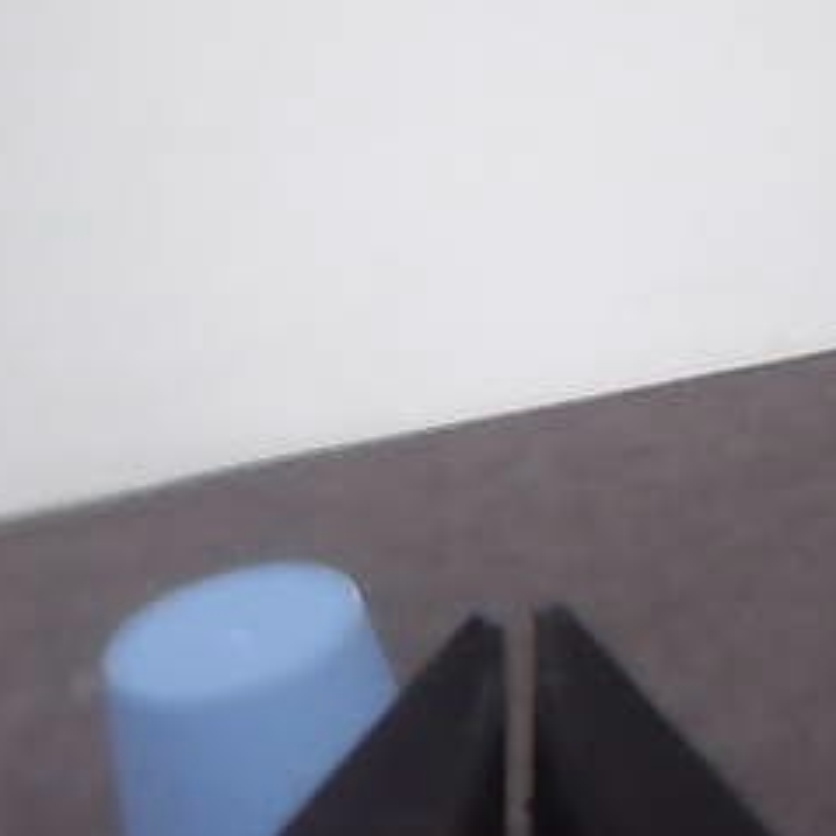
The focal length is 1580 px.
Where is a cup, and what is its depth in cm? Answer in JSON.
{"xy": [246, 680], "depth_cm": 32.4}
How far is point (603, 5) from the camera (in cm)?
70.3
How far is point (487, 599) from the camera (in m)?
0.579
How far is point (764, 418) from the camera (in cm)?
70.2
